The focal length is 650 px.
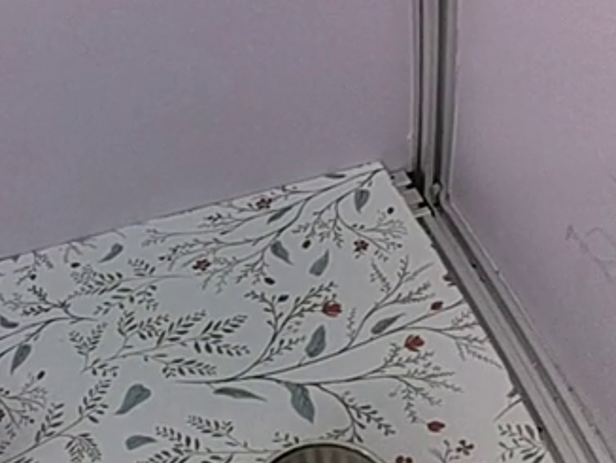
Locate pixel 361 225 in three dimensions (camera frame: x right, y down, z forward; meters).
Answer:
(0.049, -0.005, 0.591)

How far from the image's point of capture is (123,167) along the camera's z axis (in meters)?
0.566

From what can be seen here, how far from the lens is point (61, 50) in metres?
0.473

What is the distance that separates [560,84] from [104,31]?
1.134ft

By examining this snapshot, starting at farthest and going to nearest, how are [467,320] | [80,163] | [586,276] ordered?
[80,163] > [467,320] > [586,276]

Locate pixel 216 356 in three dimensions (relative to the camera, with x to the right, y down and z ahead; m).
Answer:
(-0.071, 0.098, 0.496)

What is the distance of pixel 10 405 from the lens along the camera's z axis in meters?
0.470

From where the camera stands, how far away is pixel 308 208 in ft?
2.006

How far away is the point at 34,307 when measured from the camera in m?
0.546

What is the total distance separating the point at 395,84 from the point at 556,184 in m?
0.199

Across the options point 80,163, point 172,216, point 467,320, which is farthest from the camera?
point 172,216

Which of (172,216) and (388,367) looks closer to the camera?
(388,367)

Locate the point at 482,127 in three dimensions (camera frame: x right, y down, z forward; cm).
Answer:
(15.6, -9.1, 55.3)

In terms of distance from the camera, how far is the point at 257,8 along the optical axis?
50.3cm

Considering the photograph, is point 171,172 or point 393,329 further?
point 171,172

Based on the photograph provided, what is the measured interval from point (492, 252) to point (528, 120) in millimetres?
167

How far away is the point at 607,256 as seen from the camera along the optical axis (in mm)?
416

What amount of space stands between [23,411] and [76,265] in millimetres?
161

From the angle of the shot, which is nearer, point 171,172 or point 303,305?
point 303,305

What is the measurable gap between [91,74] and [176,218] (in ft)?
0.571

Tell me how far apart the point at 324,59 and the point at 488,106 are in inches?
5.88

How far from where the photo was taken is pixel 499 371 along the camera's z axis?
466 mm

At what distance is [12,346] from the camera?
514mm
